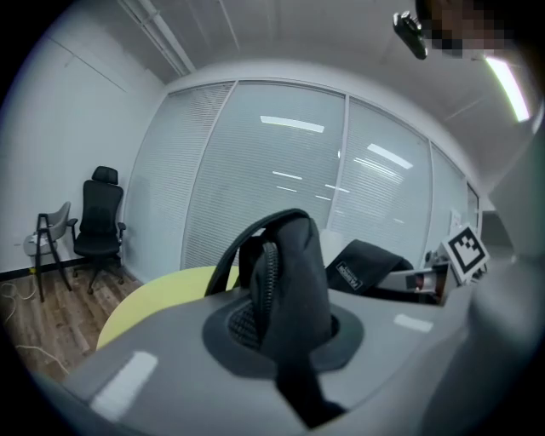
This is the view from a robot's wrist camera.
Relative to the camera, point (301, 134) sits at a depth of 900 mm.
The 3D distance between point (258, 148) and point (199, 232) comes to 804 mm.
The camera's distance to point (238, 220) comes out to 917 mm.
Point (258, 148) lies at roughly 920 mm from the camera.
Point (325, 233) lies at roughly 631 mm from the camera.
In camera coordinates, point (199, 232) has a depth of 935 mm.
Relative to the camera, point (289, 111) sits at a depth of 910 mm.
